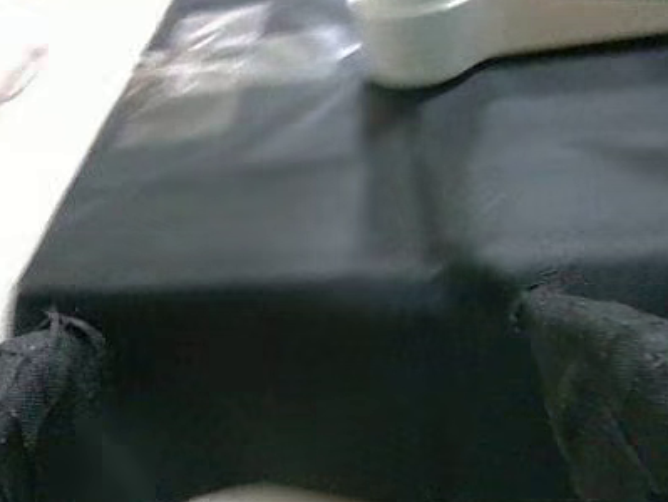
<question>Need depth of the spot at (400, 154) from the camera.</question>
<answer>From the lens, the spot at (400, 154) is about 28.3 cm away.</answer>
<question>Taking 28 cm as the threshold, is the spot at (642, 256) beyond it from the camera?</question>
<answer>no</answer>
<question>What distance is the spot at (99, 166) from the camera at?</question>
<answer>Along the camera's viewing axis, the spot at (99, 166) is 30.7 cm out.</answer>
<question>Which is closer: the spot at (499, 27), the spot at (503, 216)?</question>
<answer>Looking at the spot at (499, 27) and the spot at (503, 216), what sits nearer the lens is the spot at (503, 216).</answer>
<question>what depth is the spot at (245, 357) at</question>
<answer>Measured from the camera, the spot at (245, 357) is 24.7 cm away.</answer>
<question>Find the real distance, not the image one, between the spot at (400, 154) and the spot at (99, 166).</question>
<answer>Taking depth into account, the spot at (400, 154) and the spot at (99, 166) are 13.9 cm apart.</answer>
<question>I need to know if the spot at (359, 372) is closer than 11 cm to the camera.</question>
<answer>no</answer>
<question>How far is the spot at (499, 27) away from the spot at (245, 357)?</question>
<answer>The vector from the spot at (499, 27) to the spot at (245, 357) has a length of 19.0 cm.</answer>
